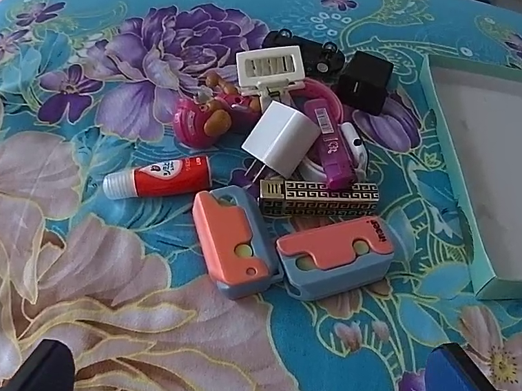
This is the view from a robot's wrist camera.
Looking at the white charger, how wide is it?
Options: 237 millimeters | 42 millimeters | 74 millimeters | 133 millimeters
42 millimeters
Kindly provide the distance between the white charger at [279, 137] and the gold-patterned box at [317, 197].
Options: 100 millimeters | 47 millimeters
47 millimeters
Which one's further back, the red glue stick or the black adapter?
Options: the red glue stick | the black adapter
the black adapter
